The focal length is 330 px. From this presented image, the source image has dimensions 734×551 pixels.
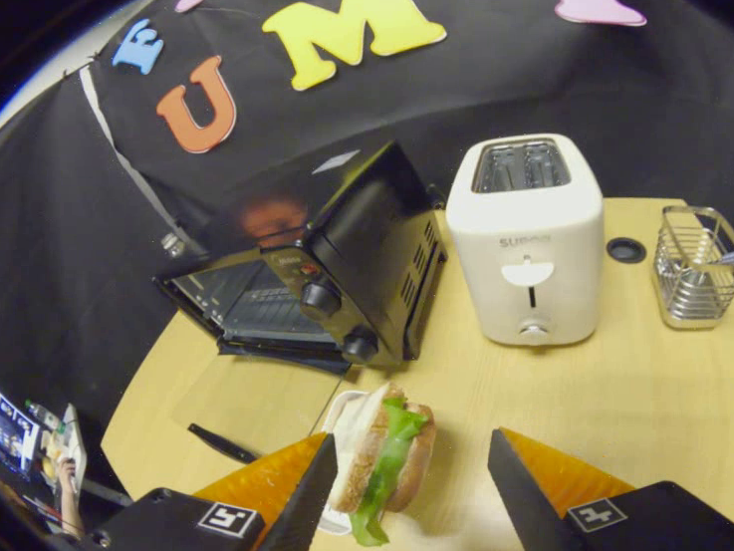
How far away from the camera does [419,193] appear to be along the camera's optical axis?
1.263 feet

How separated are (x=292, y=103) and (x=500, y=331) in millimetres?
682

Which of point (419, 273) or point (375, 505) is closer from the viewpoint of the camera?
point (375, 505)

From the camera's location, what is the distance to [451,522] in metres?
0.170

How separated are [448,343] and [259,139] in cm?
71.2

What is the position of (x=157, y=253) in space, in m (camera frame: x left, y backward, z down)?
(0.742, -0.957, -0.113)

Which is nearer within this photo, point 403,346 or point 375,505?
point 375,505

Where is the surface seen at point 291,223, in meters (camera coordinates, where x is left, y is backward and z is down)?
(0.061, -0.251, -0.048)

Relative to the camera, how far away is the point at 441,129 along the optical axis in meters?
0.548

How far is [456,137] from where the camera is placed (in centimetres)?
55.0

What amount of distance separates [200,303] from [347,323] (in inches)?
11.57

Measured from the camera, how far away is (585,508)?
48 millimetres

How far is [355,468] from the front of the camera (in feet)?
0.452

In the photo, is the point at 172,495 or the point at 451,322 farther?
the point at 451,322

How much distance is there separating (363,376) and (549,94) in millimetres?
595

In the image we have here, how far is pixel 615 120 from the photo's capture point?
14.68 inches

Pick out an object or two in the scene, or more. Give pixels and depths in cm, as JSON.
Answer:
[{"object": "sandwich", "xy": [385, 461], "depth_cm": 14.3}]

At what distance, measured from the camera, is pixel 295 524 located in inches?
2.67
